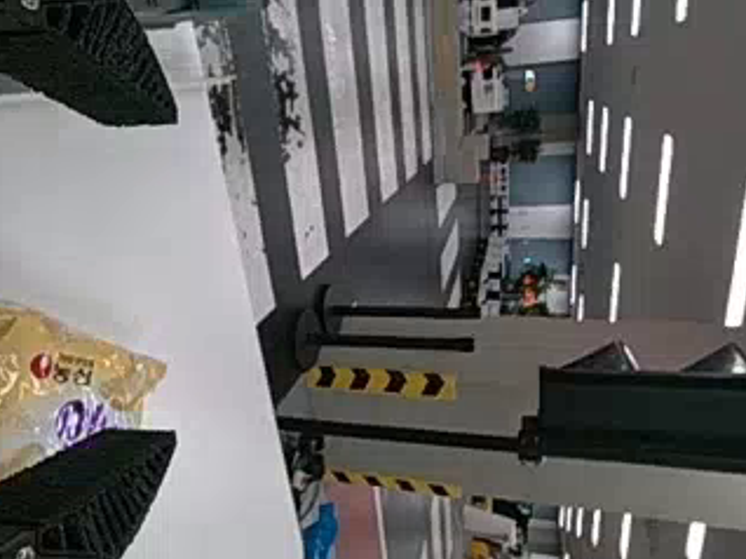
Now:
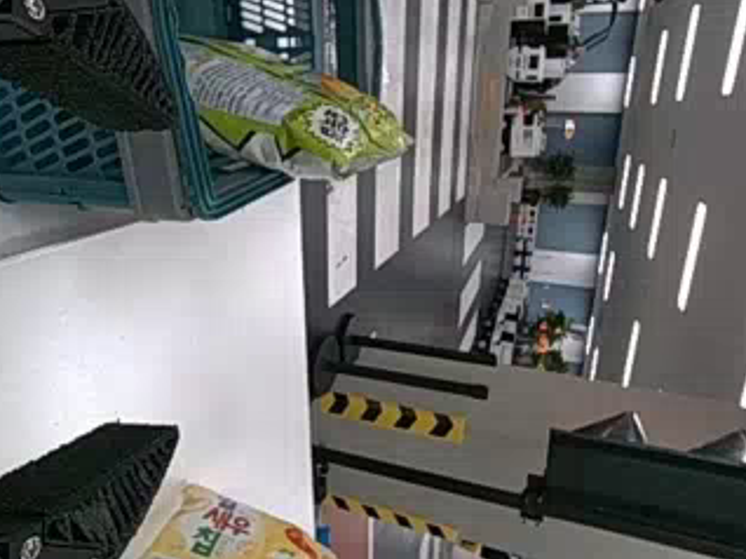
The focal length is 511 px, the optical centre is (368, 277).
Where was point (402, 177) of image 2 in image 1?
[363, 142]
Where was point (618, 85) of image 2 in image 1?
[573, 31]
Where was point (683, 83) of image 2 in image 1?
[637, 17]
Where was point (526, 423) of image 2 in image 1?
[516, 370]
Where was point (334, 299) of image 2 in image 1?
[306, 271]
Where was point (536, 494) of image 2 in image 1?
[532, 435]
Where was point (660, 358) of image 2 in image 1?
[643, 295]
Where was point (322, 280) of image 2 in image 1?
[290, 252]
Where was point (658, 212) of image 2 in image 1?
[625, 152]
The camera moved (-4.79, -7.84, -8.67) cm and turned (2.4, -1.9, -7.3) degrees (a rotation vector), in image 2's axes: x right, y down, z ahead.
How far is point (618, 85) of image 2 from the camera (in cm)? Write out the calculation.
In image 1: (573, 31)
Lens distortion: small
Corrected for the turn = (573, 31) rotated by (-2.4, 1.9, 7.3) degrees = (617, 82)
Disparity in y = 82 - 85 = -3 px, too small to triangulate
Estimated depth ≈ 1314.5 cm
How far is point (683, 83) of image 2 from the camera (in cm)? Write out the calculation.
In image 1: (637, 17)
Lens distortion: small
Corrected for the turn = (637, 17) rotated by (-2.4, 1.9, 7.3) degrees = (683, 76)
Disparity in y = 76 - 83 = -7 px, too small to triangulate
Estimated depth ≈ 724.1 cm
